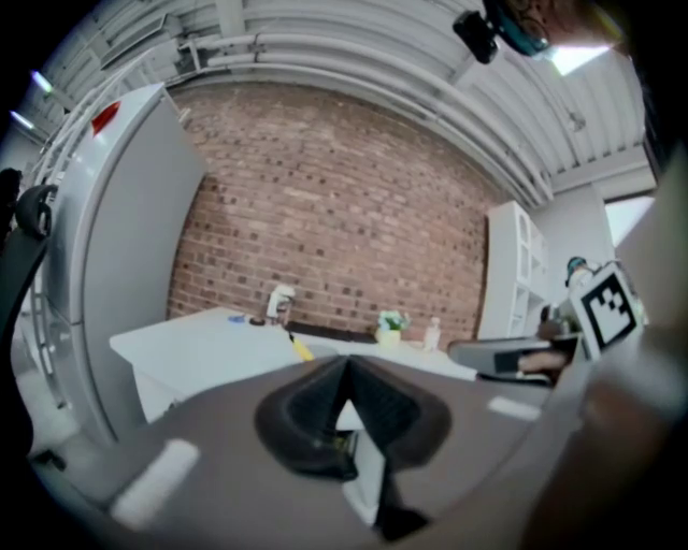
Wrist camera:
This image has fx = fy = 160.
### How far into the scene is point (380,299), counting from the camera?
Approximately 0.893 m.

### How far away from the viewer does point (457,322) sit?
Approximately 1.030 m.

### Please identify which of point (314,293) and point (309,346) is nearest the camera.
Point (309,346).

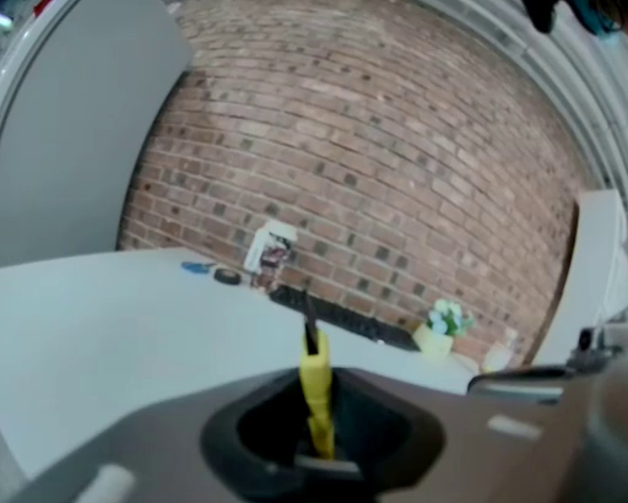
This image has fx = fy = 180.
### How far into the scene is point (364,198), counting from the camera?
Approximately 0.554 m.

### How far away from the viewer does point (187,217) sit?
Approximately 0.567 m.

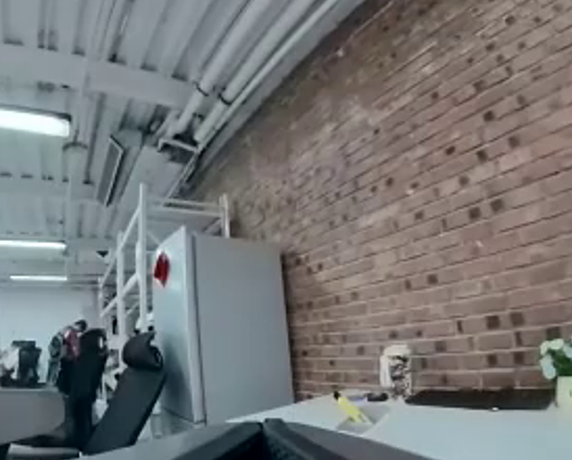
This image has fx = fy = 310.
### How far into the scene is point (337,256), counting from the camera?
Approximately 1.399 m.

### How far away from the viewer does point (218,293) sit?
Approximately 1.331 m.

